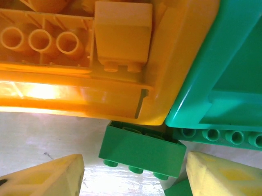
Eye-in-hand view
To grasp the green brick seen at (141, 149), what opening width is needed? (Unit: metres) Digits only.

0.027

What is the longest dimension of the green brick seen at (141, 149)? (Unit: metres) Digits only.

0.047

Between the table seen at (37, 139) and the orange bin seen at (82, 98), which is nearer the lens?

orange bin

